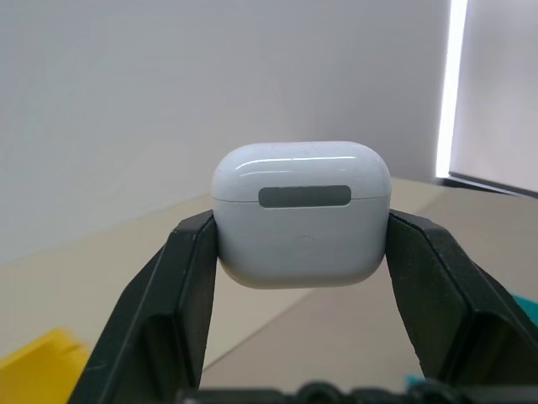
open gripper how much for the white case?
A) 0.047m B) 0.086m
A)
